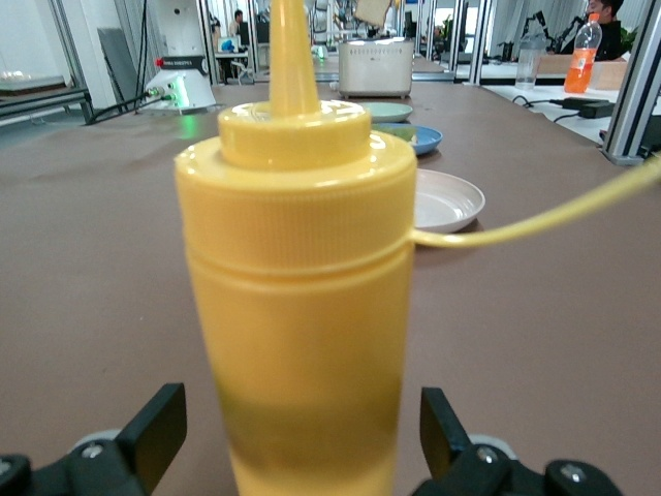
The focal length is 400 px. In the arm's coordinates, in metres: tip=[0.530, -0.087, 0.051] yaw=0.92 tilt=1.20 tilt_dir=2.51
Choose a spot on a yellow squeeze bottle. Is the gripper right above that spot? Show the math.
Yellow squeeze bottle: at (298, 257)
Spot straight below the gripper: (306, 395)
Offset right in the image ~ 0.005 m
Offset up in the image ~ -0.034 m (measured parallel to the ground, though from here the point appears above the landing spot)
Image right, in the arm's axes = (cos(yaw), sin(yaw)) = (cos(0.92), sin(0.92)) = (0.606, 0.796)
Image up, in the arm's axes = (-sin(yaw), cos(yaw)) = (-0.796, 0.606)
Move = offset right * image right + offset up * image up = 0.005 * (0.606, 0.796) + (-0.034) * (-0.796, 0.606) = (0.030, -0.017) m
Target = tip + move = (0.530, -0.087) + (0.030, -0.017) = (0.560, -0.104) m
Length of the move = sqrt(0.030**2 + (-0.017)**2) = 0.034 m
Lined up (within 0.02 m)? 0.034 >= 0.02, so no
